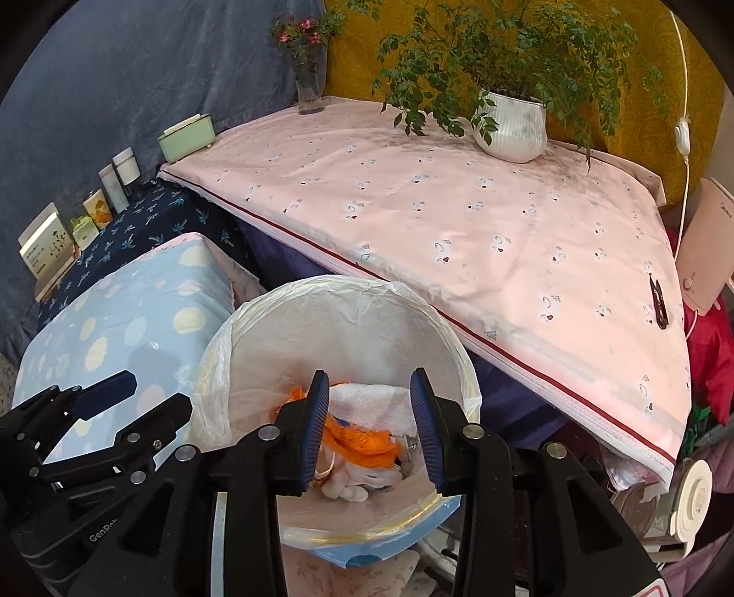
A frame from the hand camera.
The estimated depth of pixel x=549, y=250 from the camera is 284 mm.
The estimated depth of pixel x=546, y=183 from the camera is 398 mm.
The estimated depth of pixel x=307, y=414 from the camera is 90 mm.
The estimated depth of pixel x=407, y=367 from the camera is 337 mm.
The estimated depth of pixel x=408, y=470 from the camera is 334 mm.
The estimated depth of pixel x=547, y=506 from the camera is 48 mm.
